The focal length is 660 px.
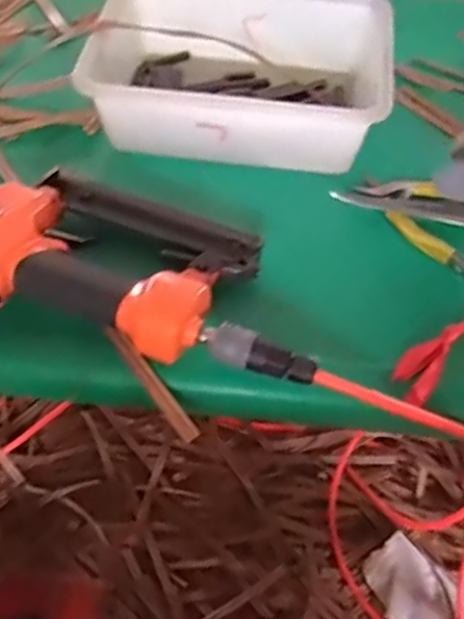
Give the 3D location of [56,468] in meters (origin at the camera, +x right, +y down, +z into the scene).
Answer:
(-0.268, 0.244, 0.992)

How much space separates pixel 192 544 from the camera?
0.920m

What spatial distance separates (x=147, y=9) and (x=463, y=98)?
34.9cm

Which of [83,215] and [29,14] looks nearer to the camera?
[83,215]

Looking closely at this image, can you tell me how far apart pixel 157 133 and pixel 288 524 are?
1.953ft

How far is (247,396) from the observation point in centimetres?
49.7

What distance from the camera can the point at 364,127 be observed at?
1.875ft

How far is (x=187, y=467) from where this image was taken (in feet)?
3.261

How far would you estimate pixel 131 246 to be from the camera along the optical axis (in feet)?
1.756

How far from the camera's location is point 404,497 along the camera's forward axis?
97.5 centimetres

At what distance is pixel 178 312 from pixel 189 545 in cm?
56.8

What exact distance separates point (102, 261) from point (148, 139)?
164 mm

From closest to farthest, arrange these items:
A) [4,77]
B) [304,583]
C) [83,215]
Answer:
1. [83,215]
2. [4,77]
3. [304,583]

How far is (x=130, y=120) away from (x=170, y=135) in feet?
0.127

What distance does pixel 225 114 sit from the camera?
587 millimetres

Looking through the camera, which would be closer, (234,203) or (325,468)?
(234,203)

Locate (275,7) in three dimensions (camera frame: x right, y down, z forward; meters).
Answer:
(0.045, -0.318, 0.708)

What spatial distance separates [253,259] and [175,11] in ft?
1.108

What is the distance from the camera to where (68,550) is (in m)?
0.915

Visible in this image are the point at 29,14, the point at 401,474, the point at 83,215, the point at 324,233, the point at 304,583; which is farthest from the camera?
the point at 401,474

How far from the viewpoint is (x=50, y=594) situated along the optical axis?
89.8 cm

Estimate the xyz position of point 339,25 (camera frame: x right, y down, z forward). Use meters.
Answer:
(0.112, -0.296, 0.702)

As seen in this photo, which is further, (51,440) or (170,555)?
(51,440)
